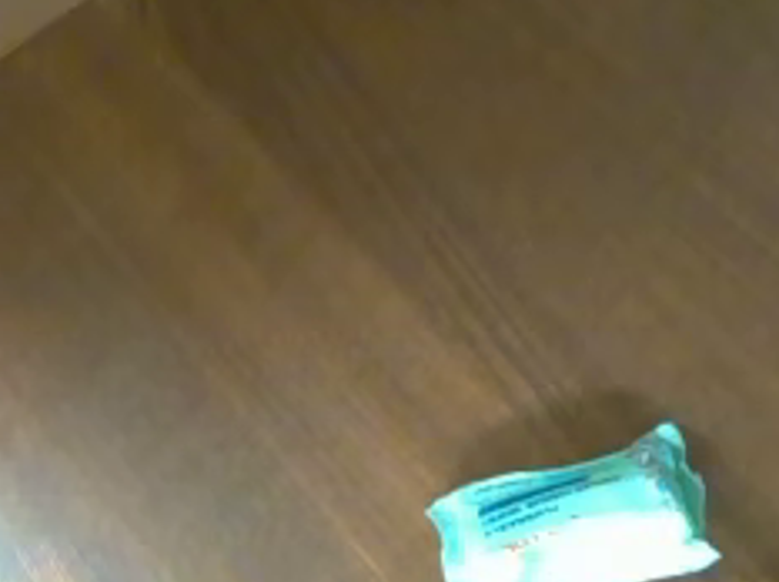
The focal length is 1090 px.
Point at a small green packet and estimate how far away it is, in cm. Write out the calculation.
Pixel: (563, 536)
Edge pixels: (446, 572), (704, 488)
Size in pixels = √((704 − 446)² + (572 − 488)²) = 271 px
Real size ≈ 11.6 cm
Distance = focal length × real size / size in pixels = 1090 × 11.6 / 271 = 46.7 cm
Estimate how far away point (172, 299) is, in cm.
56.0
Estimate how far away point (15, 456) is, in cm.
53.5
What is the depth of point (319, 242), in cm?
56.4
